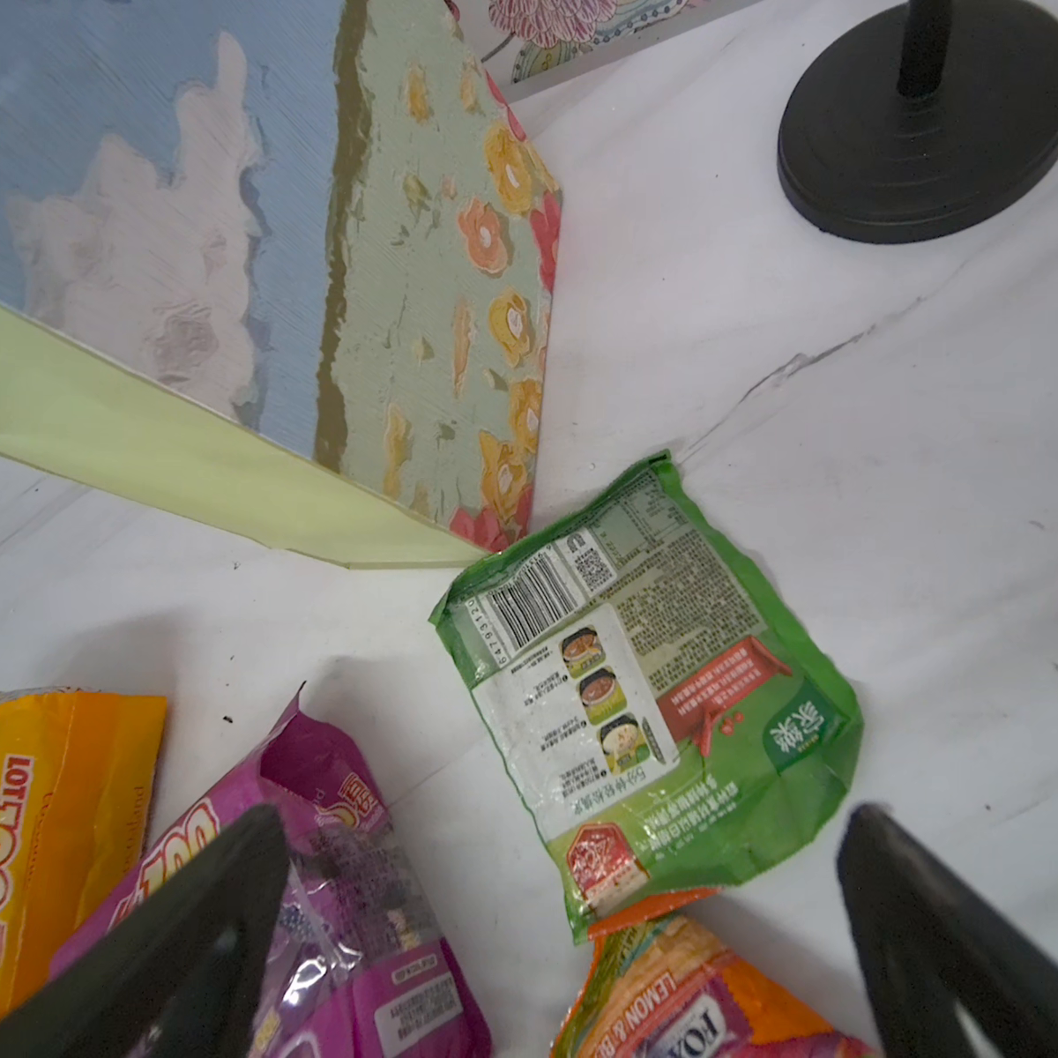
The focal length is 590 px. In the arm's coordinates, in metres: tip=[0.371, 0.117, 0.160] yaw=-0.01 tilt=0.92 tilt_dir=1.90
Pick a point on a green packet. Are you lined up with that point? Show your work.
Green packet: at (670, 714)
Where the gripper would land if lowered straight down: (698, 793)
Offset right in the picture ≈ -0.007 m
Offset up in the picture ≈ 0.024 m
Picture right, in the arm's axes = (cos(yaw), sin(yaw)) = (cos(-0.01), sin(-0.01)) = (1.000, -0.010)
Picture up, in the arm's axes = (-sin(yaw), cos(yaw)) = (0.010, 1.000)
Move = offset right × picture right + offset up × picture up = -0.007 × (1.000, -0.010) + 0.024 × (0.010, 1.000) = (-0.007, 0.024) m
Target = tip + move = (0.371, 0.117) + (-0.007, 0.024) = (0.364, 0.141) m
Length of the move = √((-0.007)² + 0.024²) = 0.025 m
Lined up (within 0.02 m)? 0.025 ≥ 0.02, so no
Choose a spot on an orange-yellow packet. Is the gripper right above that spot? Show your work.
Orange-yellow packet: at (11, 817)
Where the gripper would land if lowered straight down: (698, 793)
Offset right in the picture ≈ -0.305 m
Offset up in the picture ≈ -0.011 m
Picture right, in the arm's axes = (cos(yaw), sin(yaw)) = (cos(-0.01), sin(-0.01)) = (1.000, -0.010)
Picture up, in the arm's axes = (-sin(yaw), cos(yaw)) = (0.010, 1.000)
Move = offset right × picture right + offset up × picture up = -0.305 × (1.000, -0.010) + (-0.011) × (0.010, 1.000) = (-0.305, -0.008) m
Target = tip + move = (0.371, 0.117) + (-0.305, -0.008) = (0.066, 0.109) m
Length of the move = √((-0.305)² + (-0.008)²) = 0.305 m
Lined up (within 0.02 m)? 0.305 ≥ 0.02, so no
